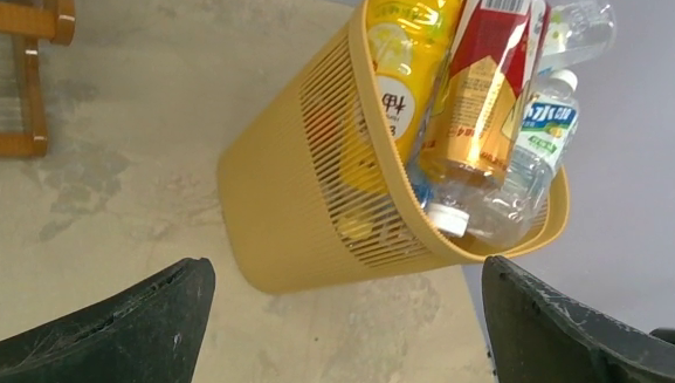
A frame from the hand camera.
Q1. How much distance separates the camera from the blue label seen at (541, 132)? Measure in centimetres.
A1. 43 centimetres

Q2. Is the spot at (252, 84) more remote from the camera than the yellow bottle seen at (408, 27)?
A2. Yes

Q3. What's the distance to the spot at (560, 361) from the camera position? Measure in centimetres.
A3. 9 centimetres

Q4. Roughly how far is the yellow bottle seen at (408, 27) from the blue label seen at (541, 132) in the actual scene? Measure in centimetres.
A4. 16 centimetres

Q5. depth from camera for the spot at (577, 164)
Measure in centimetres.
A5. 70 centimetres

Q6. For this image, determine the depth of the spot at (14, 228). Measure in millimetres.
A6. 466 millimetres

